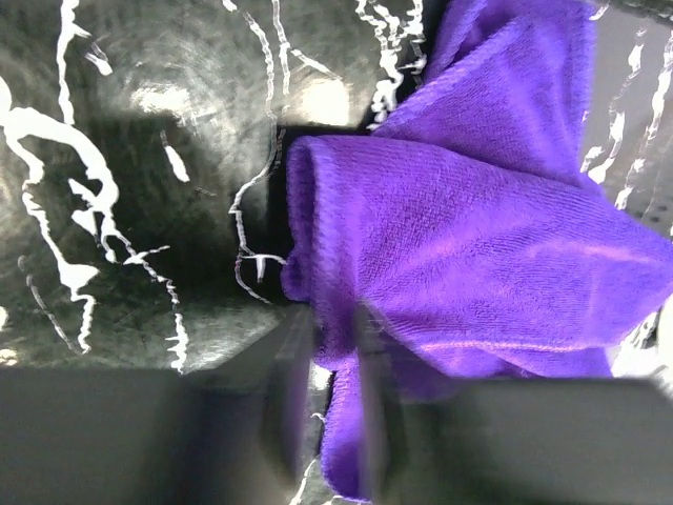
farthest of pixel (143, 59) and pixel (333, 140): pixel (333, 140)
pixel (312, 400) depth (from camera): 0.176 m
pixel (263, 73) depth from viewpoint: 0.113 m
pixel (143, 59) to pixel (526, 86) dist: 0.129 m
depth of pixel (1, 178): 0.092 m
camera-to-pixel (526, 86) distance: 0.151 m
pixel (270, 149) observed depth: 0.122 m
